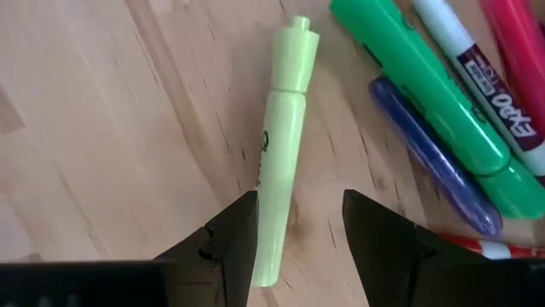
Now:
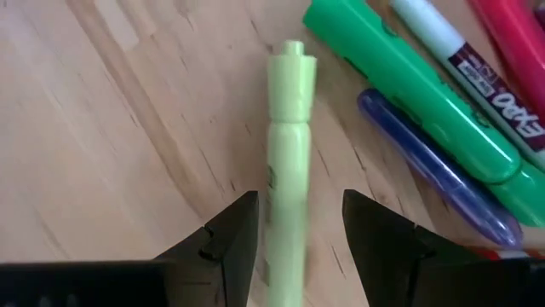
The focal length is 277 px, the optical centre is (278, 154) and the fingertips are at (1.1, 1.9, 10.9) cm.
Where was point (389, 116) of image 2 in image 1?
[396, 103]
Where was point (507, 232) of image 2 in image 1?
[490, 223]
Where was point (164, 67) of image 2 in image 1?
[193, 35]
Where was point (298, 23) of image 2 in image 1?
[325, 8]
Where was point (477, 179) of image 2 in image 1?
[468, 170]
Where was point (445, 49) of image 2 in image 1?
[455, 48]
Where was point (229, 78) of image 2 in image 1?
[253, 52]
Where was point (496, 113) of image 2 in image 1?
[493, 112]
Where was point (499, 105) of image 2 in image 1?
[497, 104]
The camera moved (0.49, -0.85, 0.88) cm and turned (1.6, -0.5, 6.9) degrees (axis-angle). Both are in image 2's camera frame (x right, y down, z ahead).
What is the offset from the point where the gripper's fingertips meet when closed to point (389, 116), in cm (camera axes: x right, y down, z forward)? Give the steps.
In image 1: (396, 103)
Lens distortion: small
Corrected for the turn = (396, 103) rotated by (-1.6, 0.5, -6.9) degrees = (392, 97)
Parallax in y = 97 - 116 = -19 px
Pixels from centre = 97 - 154 = -57 px
Depth = (focal length * move down - pixels from centre * move ahead) / parallax = (277 * (-0.85) - (-57) * 0.88) / (-19) = (-235.45 - (-50.16)) / (-19) = -185.29 / (-19) = 9.8 cm
Right of the camera = (x - centre x) * depth / focal length = (389 - 278) * 9.8 / 277 = 3.9 cm
Down from the camera = (y - centre y) * depth / focal length = (116 - 154) * 9.8 / 277 = -1.3 cm
From the fingertips = (right, down, depth) - fingertips = (3.9, -1.3, 9.8) - (1.1, 1.9, 10.9) = (2.8, -3.2, -1.1) cm
If I closed now, would that point be between the fingertips? no
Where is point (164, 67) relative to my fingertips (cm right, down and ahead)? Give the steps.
In image 1: (193, 35)
Lens distortion: small
Corrected for the turn = (193, 35) rotated by (-1.6, 0.5, -6.9) degrees = (184, 55)
Parallax in x = 184 - 164 = 20 px
Pixels from centre = 184 - 278 = -94 px
Depth = (focal length * move right - pixels from centre * move ahead) / parallax = (277 * 0.49 - (-94) * 0.88) / 20 = (135.73 - (-82.72)) / 20 = 218.45 / 20 = 10.9 cm
Right of the camera = (x - centre x) * depth / focal length = (164 - 278) * 10.9 / 277 = -4.5 cm
Down from the camera = (y - centre y) * depth / focal length = (67 - 154) * 10.9 / 277 = -3.4 cm
From the fingertips = (right, down, depth) - fingertips = (-4.5, -3.4, 10.9) - (1.1, 1.9, 10.9) = (-5.6, -5.3, 0.0) cm
If I closed now, would that point be between the fingertips? no
